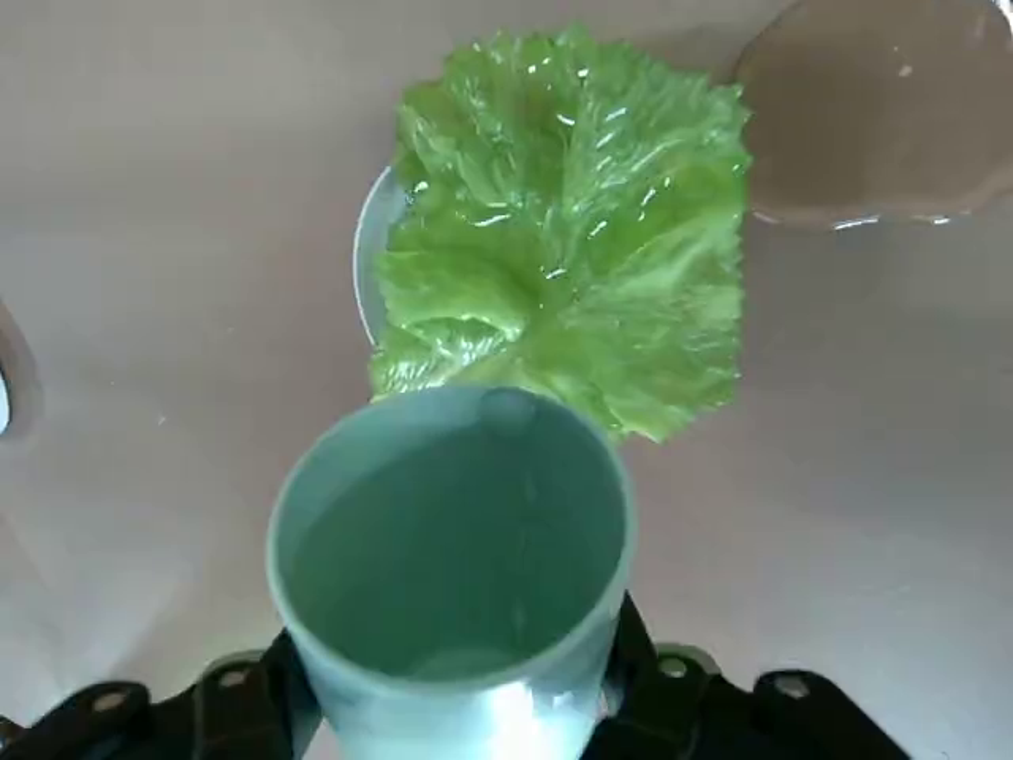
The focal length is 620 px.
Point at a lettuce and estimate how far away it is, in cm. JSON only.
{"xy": [561, 260], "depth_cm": 18.7}
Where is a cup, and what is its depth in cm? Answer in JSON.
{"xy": [451, 534], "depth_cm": 15.9}
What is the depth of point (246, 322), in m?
0.337
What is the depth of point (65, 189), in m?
0.350
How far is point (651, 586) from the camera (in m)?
0.302
